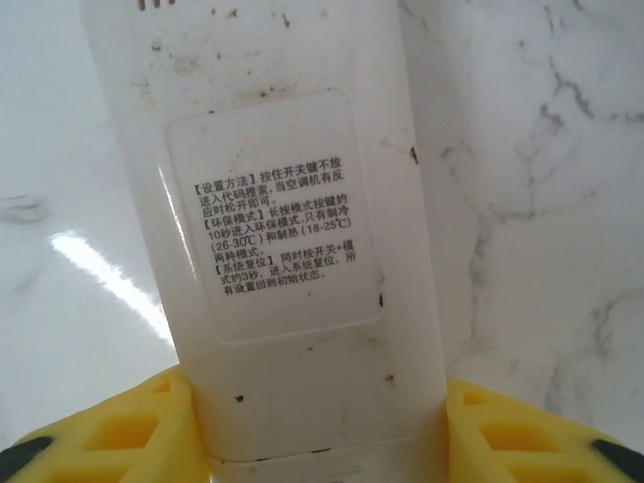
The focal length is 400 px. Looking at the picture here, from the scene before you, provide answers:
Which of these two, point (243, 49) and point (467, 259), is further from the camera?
point (467, 259)

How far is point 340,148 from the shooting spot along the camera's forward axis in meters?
0.07

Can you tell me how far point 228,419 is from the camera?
78 mm

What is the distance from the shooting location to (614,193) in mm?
92

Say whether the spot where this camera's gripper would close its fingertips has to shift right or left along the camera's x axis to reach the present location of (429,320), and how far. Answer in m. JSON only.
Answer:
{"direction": "right", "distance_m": 0.020}

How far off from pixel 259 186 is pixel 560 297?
7.9 centimetres

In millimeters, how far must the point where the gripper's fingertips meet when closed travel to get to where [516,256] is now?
58

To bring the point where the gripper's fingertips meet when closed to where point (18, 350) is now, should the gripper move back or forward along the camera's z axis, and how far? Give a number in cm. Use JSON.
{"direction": "forward", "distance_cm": 1.7}

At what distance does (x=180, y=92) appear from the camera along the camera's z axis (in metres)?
0.07

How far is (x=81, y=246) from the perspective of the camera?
4.09 inches

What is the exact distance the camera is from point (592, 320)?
0.10m

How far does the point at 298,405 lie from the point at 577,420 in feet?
0.25

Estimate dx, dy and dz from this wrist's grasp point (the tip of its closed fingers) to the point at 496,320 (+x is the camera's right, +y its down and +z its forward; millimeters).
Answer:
(43, -17, 6)

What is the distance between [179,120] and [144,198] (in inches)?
0.64

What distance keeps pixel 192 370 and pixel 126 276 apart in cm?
4.0

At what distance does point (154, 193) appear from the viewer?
7.4cm

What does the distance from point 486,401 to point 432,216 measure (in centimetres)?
4.3

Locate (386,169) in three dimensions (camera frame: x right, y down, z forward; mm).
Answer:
(12, -14, 72)

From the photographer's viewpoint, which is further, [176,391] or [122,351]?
[122,351]

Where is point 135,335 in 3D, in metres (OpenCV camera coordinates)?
(-0.051, 0.025, 0.107)

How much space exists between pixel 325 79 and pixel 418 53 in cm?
3.3

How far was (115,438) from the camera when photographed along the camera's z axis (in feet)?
0.22

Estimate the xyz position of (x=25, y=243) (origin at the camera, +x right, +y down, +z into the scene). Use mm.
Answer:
(-79, 0, 105)

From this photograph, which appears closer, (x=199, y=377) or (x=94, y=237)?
(x=199, y=377)

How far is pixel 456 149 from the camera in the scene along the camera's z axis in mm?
93
